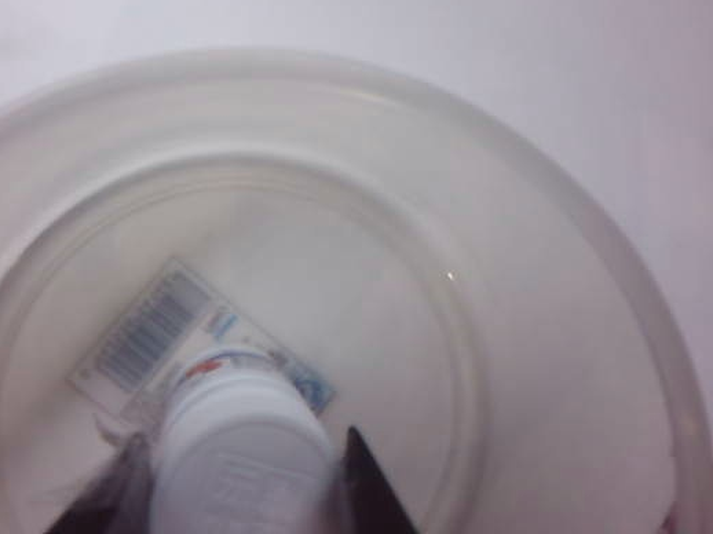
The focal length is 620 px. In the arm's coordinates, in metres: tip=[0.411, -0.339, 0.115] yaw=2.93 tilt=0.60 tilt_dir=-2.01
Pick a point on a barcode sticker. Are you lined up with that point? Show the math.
Barcode sticker: pixel (178, 317)
Spot straight below the gripper: (244, 443)
Error right in the image: about -0.013 m
Error up in the image: about 0.014 m
Image right, in the arm's axes = (cos(yaw), sin(yaw)) = (cos(2.93), sin(2.93)) = (-0.978, 0.210)
Image up, in the arm's axes = (-sin(yaw), cos(yaw)) = (-0.210, -0.978)
Move = error right * image right + error up * image up = -0.013 * (-0.978, 0.210) + 0.014 * (-0.210, -0.978) = (0.010, -0.016) m
New position = tip + move = (0.411, -0.339) + (0.010, -0.016) = (0.421, -0.355) m
Length of the move = sqrt(0.010^2 + (-0.016)^2) = 0.019 m
Lined up (within 0.02 m)? 0.019 < 0.02, so yes
